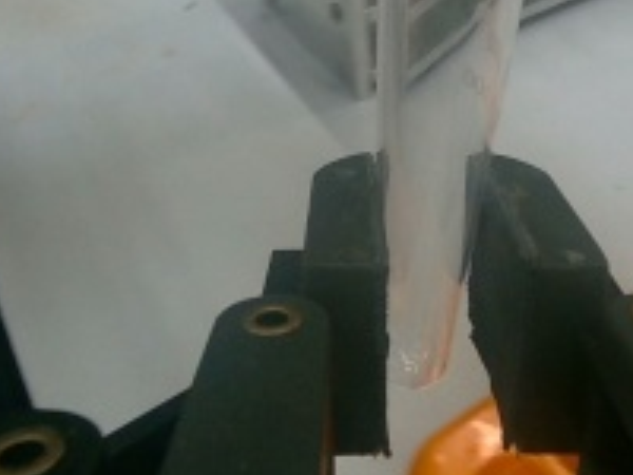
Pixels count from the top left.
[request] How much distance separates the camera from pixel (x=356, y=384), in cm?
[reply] 7.7 cm.
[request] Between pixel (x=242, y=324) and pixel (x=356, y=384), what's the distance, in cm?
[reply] 1.5 cm.
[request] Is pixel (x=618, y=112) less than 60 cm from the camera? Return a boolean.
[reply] True
